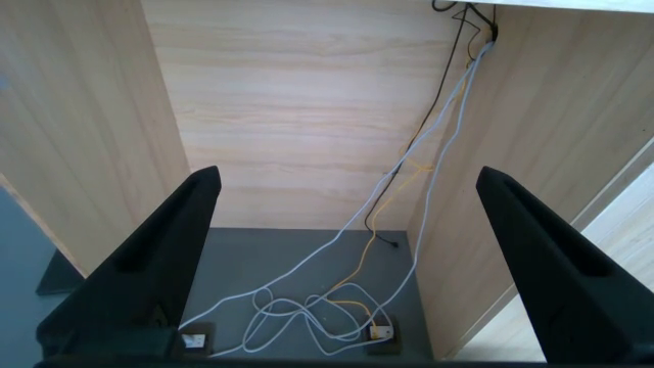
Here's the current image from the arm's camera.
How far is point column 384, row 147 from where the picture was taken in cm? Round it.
96 centimeters
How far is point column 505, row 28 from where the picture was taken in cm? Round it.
68 centimeters
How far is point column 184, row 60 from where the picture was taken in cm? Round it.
77 centimeters
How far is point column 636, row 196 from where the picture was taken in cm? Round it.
44 centimeters
